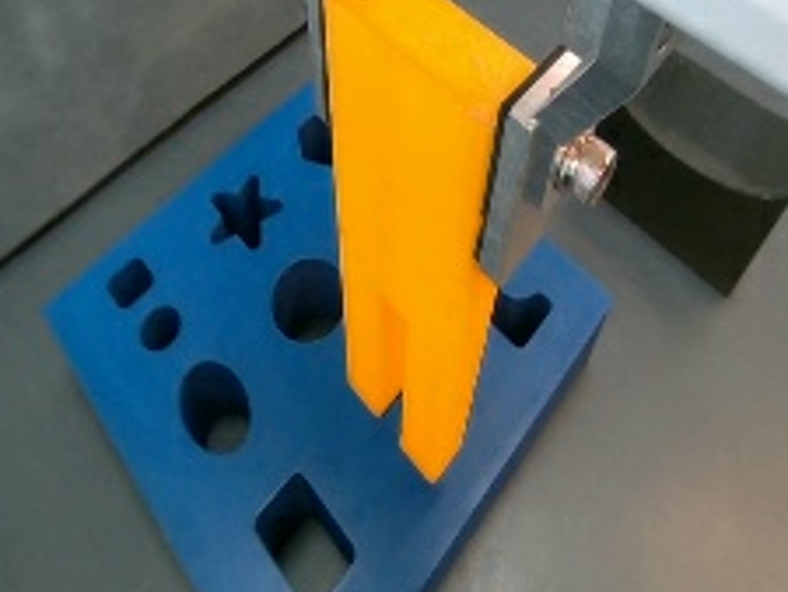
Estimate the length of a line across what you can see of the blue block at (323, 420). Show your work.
True size ≈ 23.8 cm
Edge pixels: (94, 266), (472, 520)
Apparent size = √((472 - 94)² + (520 - 266)²) = 455 px
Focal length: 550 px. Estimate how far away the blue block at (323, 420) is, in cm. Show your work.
Distance = focal length · true size / apparent size = 550 · 23.8 / 455 = 28.8 cm
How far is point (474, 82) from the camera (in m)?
0.115
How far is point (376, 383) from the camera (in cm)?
22.6
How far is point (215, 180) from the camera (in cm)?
34.8
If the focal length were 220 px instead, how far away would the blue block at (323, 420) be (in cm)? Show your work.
Distance = focal length · true size / apparent size = 220 · 23.8 / 455 = 11.5 cm
